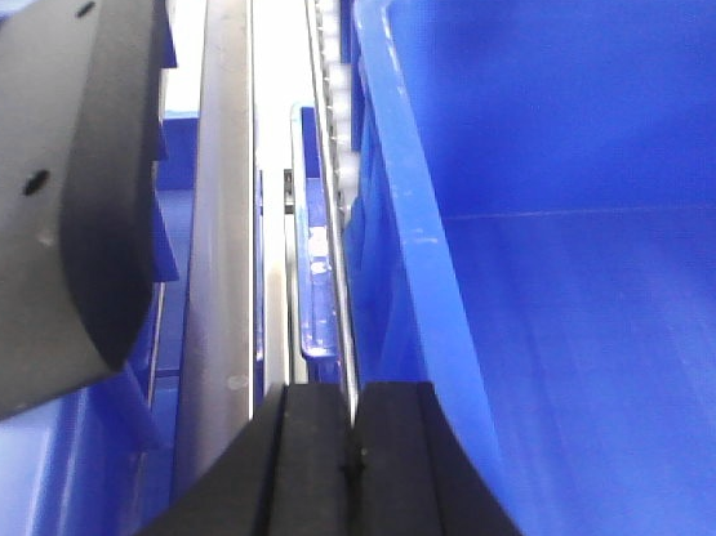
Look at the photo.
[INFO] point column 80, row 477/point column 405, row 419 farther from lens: point column 80, row 477
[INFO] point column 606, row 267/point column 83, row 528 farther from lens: point column 606, row 267
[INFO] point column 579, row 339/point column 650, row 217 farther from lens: point column 650, row 217
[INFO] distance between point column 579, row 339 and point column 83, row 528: 28.7cm
